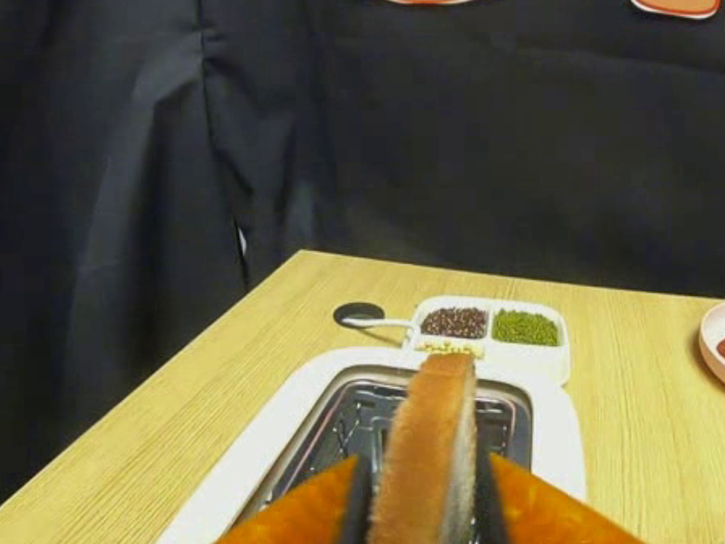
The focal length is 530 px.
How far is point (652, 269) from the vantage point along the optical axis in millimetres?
708

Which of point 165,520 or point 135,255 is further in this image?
point 135,255

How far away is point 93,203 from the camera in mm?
712

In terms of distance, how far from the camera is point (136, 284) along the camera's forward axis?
79.8 centimetres

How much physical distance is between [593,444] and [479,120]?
1.784 ft

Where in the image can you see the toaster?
(313, 415)

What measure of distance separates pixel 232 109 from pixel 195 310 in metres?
0.400

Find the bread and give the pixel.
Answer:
[423, 501]

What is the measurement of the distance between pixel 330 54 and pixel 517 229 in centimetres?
43.6

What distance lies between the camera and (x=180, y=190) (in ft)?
2.712

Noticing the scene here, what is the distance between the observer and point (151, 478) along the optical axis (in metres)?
0.348

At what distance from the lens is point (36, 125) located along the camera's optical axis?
605 millimetres

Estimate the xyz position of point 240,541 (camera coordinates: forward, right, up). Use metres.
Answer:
(0.097, -0.028, -0.065)

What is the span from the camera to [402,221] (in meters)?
0.869

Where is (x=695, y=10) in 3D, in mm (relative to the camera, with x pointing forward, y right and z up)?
(504, 419, 388)

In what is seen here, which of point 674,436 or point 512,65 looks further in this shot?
point 512,65

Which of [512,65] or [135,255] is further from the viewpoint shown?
[135,255]

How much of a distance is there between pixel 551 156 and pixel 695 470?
1.740 feet

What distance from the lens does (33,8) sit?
52.7cm
